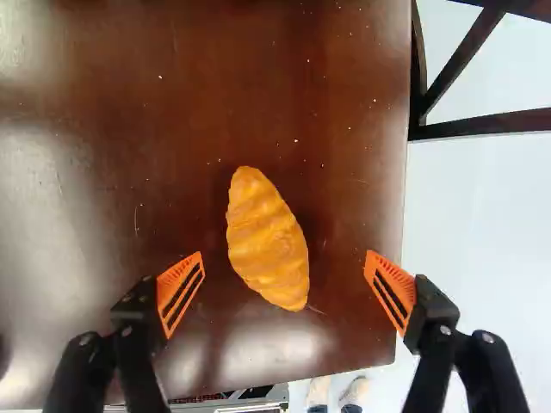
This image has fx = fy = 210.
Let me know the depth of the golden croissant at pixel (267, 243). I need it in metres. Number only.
0.160
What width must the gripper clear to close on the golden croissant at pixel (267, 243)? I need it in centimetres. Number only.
6.3
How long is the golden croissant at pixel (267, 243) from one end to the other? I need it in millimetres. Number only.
115
